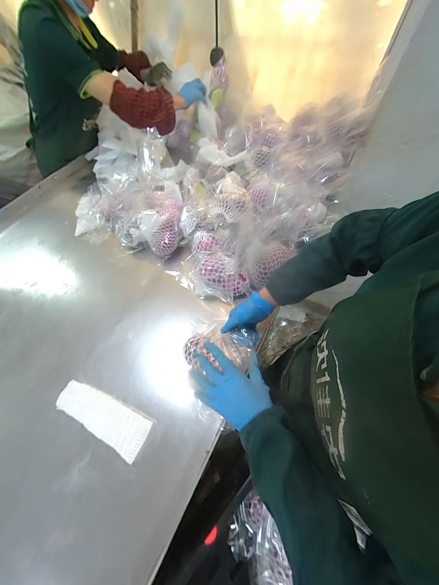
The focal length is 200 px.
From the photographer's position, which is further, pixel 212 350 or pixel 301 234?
pixel 301 234

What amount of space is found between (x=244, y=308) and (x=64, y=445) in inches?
20.53

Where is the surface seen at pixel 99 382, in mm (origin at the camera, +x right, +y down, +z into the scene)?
(-311, 231, 524)

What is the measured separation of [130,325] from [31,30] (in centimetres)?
92.3

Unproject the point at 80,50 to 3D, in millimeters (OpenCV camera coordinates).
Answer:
(-439, -763, 640)

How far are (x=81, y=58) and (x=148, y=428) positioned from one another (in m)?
1.115

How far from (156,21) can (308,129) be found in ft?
2.826

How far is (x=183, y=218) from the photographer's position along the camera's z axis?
63.8 cm

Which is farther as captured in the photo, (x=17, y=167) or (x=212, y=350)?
(x=17, y=167)

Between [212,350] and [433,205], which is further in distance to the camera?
[212,350]

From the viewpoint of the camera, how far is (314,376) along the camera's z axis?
12.73 inches

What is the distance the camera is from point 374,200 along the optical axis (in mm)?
708

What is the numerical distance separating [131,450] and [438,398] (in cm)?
52.8

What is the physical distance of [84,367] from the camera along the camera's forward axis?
1.786 feet

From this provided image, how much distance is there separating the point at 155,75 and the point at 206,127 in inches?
10.68

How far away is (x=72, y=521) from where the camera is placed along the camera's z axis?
401 millimetres

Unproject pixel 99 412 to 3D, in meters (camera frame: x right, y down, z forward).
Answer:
(-0.281, 0.282, 0.476)

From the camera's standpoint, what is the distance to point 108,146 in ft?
3.140

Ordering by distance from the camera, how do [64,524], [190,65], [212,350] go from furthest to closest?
[190,65]
[64,524]
[212,350]

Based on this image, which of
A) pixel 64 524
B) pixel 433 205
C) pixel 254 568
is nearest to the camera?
pixel 433 205

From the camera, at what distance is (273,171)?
724 millimetres

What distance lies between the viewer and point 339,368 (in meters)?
0.251

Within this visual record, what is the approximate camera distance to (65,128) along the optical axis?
0.825 m
